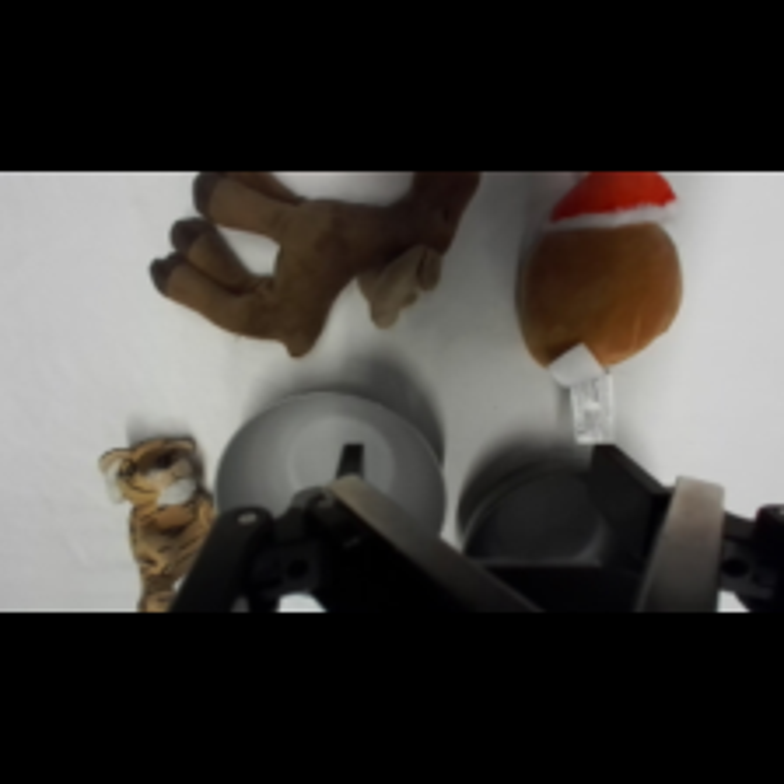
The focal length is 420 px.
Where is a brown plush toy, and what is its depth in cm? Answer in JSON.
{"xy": [397, 253], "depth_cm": 27.8}
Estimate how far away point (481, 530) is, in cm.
36.4
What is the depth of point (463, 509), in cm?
38.2
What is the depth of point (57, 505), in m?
0.392
